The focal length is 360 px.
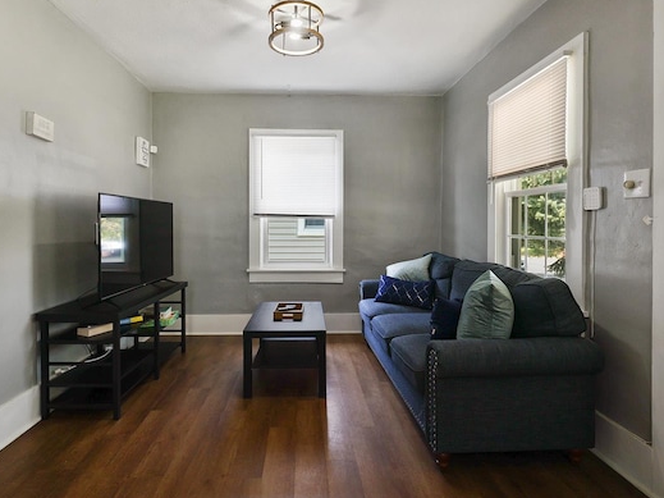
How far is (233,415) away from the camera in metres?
2.35

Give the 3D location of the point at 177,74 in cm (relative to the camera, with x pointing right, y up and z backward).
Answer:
(-157, 176, -348)

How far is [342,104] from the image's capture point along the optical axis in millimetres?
4111

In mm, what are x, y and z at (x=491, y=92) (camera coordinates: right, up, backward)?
(1357, 1337, -3115)

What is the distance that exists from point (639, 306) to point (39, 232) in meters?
3.45

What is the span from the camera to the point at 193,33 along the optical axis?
2.74m

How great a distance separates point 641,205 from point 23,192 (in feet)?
11.1

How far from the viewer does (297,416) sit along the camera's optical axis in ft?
7.70

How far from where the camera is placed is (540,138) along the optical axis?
8.24 feet

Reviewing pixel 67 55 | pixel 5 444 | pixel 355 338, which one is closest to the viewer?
pixel 5 444

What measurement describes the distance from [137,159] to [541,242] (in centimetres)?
371

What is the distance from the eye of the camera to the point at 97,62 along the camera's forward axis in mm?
2834

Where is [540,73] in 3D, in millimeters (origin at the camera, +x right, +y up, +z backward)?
(1382, 1171, -2448)

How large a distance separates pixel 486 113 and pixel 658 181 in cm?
179

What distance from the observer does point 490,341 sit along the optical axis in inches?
72.5

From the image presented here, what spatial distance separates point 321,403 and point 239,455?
2.38 ft

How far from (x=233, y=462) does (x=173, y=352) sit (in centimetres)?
174

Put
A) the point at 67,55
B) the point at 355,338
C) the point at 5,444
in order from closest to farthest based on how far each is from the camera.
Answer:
1. the point at 5,444
2. the point at 67,55
3. the point at 355,338

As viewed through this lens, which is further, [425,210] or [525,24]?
[425,210]

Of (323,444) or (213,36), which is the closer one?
(323,444)

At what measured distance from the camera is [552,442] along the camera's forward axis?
188 cm

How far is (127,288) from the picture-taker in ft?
8.66
